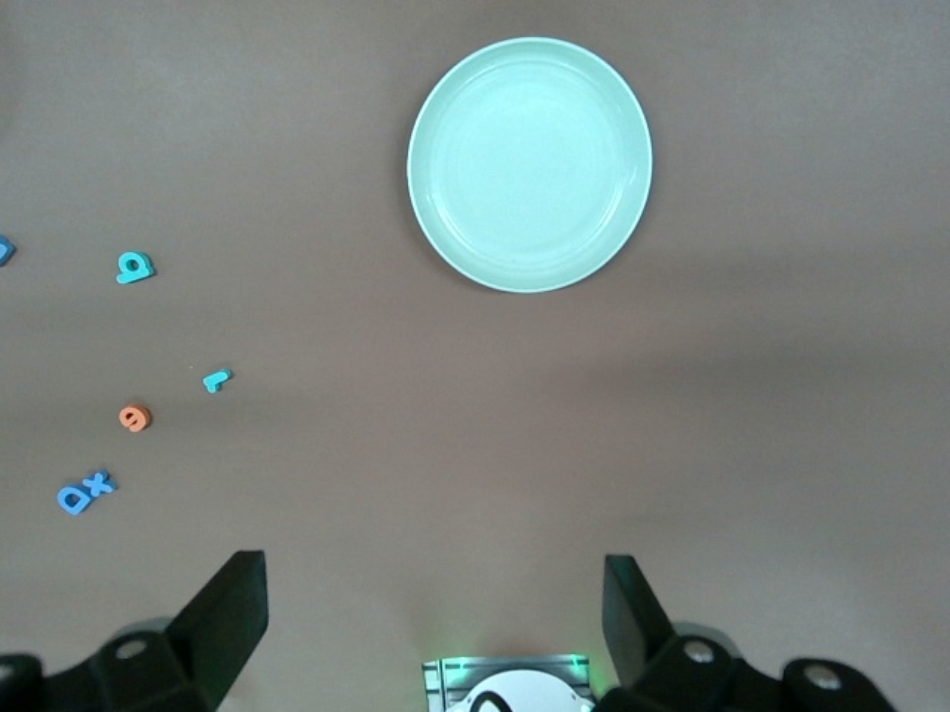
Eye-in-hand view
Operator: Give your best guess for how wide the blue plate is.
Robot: 196 millimeters.
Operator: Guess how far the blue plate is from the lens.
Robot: 484 millimeters.
